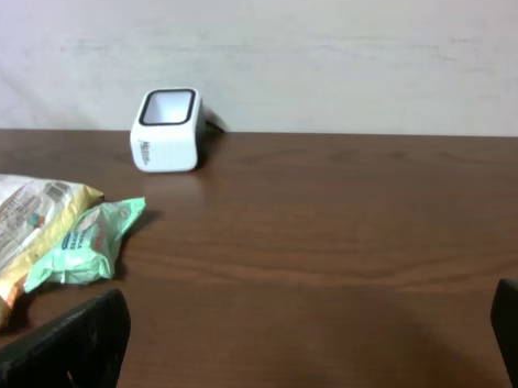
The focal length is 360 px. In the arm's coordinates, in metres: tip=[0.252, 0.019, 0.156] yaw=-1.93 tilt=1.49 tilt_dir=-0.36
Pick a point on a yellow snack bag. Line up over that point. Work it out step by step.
Yellow snack bag: at (19, 211)
Spot straight below the gripper: below the picture
Gap right in the picture: about -0.272 m
Gap up in the picture: about 0.212 m
Picture right, in the arm's axes = (cos(yaw), sin(yaw)) = (cos(-1.93), sin(-1.93)) = (-0.352, -0.936)
Picture up, in the arm's axes = (-sin(yaw), cos(yaw)) = (0.936, -0.352)
Move = gap right * picture right + gap up * picture up = -0.272 * (-0.352, -0.936) + 0.212 * (0.936, -0.352) = (0.294, 0.180) m
New position = tip + move = (0.252, 0.019) + (0.294, 0.180) = (0.546, 0.199) m
Length of the move = sqrt(0.294^2 + 0.180^2) = 0.345 m
Lined up already (within 0.02 m)? 0.345 >= 0.02, so no
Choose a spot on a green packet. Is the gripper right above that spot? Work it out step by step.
Green packet: at (80, 259)
Spot straight below the gripper: below the picture
Gap right in the picture: about -0.196 m
Gap up in the picture: about 0.169 m
Picture right, in the arm's axes = (cos(yaw), sin(yaw)) = (cos(-1.93), sin(-1.93)) = (-0.352, -0.936)
Picture up, in the arm's axes = (-sin(yaw), cos(yaw)) = (0.936, -0.352)
Move = gap right * picture right + gap up * picture up = -0.196 * (-0.352, -0.936) + 0.169 * (0.936, -0.352) = (0.227, 0.124) m
New position = tip + move = (0.252, 0.019) + (0.227, 0.124) = (0.479, 0.143) m
Length of the move = sqrt(0.227^2 + 0.124^2) = 0.259 m
Lined up (within 0.02 m)? 0.259 >= 0.02, so no
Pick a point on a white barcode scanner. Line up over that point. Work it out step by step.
White barcode scanner: at (168, 125)
Spot straight below the gripper: below the picture
Gap right in the picture: about -0.185 m
Gap up in the picture: about 0.389 m
Picture right, in the arm's axes = (cos(yaw), sin(yaw)) = (cos(-1.93), sin(-1.93)) = (-0.352, -0.936)
Picture up, in the arm's axes = (-sin(yaw), cos(yaw)) = (0.936, -0.352)
Move = gap right * picture right + gap up * picture up = -0.185 * (-0.352, -0.936) + 0.389 * (0.936, -0.352) = (0.429, 0.036) m
New position = tip + move = (0.252, 0.019) + (0.429, 0.036) = (0.681, 0.055) m
Length of the move = sqrt(0.429^2 + 0.036^2) = 0.431 m
Lined up already (within 0.02 m)? 0.431 >= 0.02, so no
